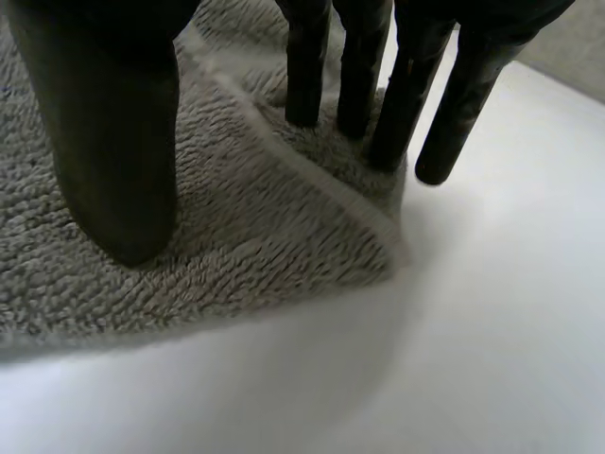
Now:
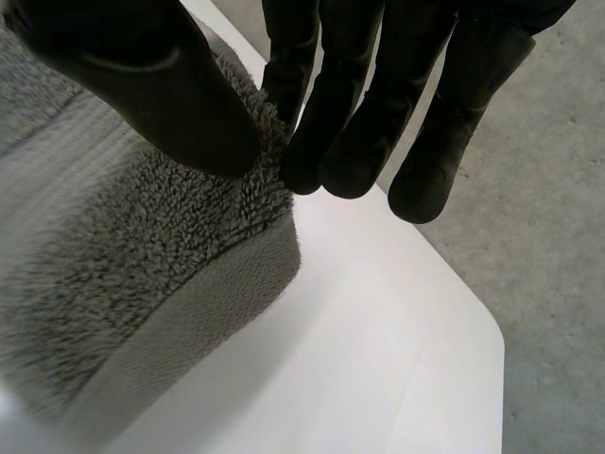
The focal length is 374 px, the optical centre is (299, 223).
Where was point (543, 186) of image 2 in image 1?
out of view
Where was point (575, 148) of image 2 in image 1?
out of view
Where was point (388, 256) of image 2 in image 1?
out of view
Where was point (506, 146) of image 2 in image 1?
out of view
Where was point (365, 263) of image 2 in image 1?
out of view
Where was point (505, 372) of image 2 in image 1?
out of view
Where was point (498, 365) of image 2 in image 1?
out of view
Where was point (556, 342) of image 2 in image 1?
out of view
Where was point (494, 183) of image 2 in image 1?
out of view
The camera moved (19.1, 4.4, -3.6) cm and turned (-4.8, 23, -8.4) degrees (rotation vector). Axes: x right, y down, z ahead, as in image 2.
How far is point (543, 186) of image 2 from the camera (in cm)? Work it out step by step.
Same point in image 1: out of view, so can't triangulate
Estimated depth ≈ 50.0 cm
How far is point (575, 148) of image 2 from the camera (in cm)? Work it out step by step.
Same point in image 1: out of view, so can't triangulate
Estimated depth ≈ 47.0 cm
